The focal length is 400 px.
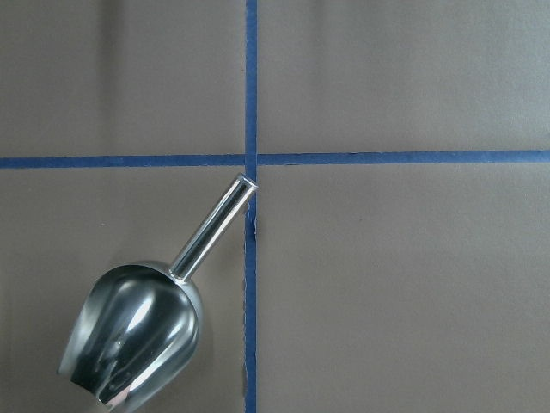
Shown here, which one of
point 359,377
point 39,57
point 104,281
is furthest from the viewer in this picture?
point 39,57

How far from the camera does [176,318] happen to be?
1.038ft

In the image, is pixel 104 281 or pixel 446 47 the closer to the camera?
pixel 104 281

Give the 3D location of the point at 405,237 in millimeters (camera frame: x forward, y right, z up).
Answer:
(344, 112, -28)

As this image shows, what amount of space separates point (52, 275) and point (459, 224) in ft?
1.19

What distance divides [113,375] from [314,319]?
0.566ft

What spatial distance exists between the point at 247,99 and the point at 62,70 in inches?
6.83

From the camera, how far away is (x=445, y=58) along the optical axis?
1.132 feet

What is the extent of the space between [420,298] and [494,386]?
0.10m

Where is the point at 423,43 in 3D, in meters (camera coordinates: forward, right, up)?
(0.346, 0.128, 0.141)

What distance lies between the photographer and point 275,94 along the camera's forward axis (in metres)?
0.35

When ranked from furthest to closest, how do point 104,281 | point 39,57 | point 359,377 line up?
point 39,57
point 359,377
point 104,281

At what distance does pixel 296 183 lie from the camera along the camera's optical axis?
350 mm

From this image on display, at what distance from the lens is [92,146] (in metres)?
0.36

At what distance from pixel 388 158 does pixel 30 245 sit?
33.2 centimetres

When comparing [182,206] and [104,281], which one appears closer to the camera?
[104,281]

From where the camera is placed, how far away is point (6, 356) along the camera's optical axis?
36.1 cm

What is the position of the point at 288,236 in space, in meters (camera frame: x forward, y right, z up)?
(0.349, 0.011, -0.027)

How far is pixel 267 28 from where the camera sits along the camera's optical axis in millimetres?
355

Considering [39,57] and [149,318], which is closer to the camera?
[149,318]

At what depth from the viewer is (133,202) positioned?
35.8cm

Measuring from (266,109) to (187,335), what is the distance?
20.2 cm

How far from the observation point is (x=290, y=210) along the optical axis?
350 mm
